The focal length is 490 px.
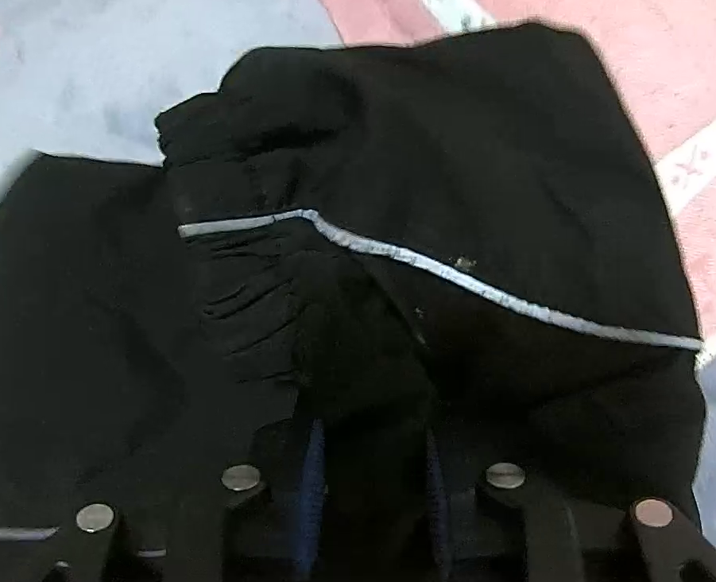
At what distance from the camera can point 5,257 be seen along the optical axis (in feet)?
0.58

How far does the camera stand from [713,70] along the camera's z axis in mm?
141

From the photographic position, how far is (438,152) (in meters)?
0.12

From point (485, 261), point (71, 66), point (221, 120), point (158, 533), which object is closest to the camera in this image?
point (158, 533)

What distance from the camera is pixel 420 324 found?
119 millimetres

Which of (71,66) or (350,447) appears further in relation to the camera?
(71,66)

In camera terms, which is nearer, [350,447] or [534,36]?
[350,447]

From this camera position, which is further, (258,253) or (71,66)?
(71,66)

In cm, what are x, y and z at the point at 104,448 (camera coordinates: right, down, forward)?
(-8.3, 5.2, 14.0)

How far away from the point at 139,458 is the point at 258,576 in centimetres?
9.2

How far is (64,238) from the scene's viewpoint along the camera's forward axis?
0.18 metres

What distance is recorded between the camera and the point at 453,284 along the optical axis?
11.6 centimetres

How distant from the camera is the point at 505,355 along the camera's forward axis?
0.370 ft

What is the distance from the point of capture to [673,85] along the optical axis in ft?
0.47

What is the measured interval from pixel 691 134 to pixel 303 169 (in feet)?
0.46

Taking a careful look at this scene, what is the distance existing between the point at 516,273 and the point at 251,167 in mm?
79

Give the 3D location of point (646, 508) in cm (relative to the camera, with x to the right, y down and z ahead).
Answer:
(4.6, 3.6, 6.5)

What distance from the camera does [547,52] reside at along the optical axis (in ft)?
0.45

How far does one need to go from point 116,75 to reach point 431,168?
0.764ft

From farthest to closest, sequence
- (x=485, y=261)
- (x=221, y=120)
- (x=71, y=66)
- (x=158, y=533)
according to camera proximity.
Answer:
(x=71, y=66) → (x=221, y=120) → (x=485, y=261) → (x=158, y=533)

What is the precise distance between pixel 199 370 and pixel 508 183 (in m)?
0.11

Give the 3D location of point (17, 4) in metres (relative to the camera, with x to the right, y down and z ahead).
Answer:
(-0.352, -0.282, 0.347)

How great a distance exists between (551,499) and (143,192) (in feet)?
0.59
